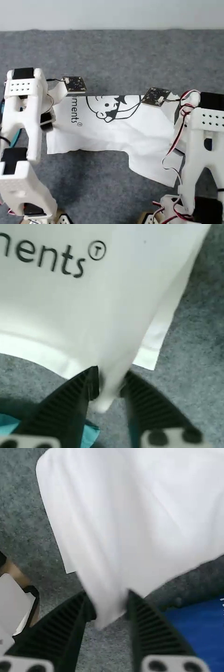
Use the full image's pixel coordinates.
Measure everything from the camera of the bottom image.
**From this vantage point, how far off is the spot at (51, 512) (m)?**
Looks like 0.191 m.

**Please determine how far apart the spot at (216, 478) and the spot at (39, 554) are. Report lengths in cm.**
17.5 cm

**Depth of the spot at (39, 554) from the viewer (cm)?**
Estimated at 21.5 cm.

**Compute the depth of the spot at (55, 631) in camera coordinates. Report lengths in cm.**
That's 9.2 cm.

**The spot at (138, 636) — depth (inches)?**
Around 3.6 in.

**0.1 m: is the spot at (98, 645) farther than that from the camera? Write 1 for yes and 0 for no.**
1

